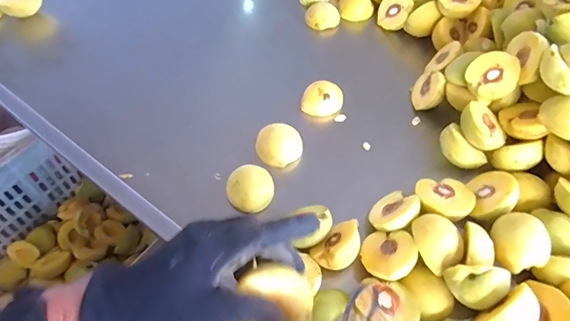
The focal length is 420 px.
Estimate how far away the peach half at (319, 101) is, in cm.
64.5
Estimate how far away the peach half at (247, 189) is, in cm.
54.1
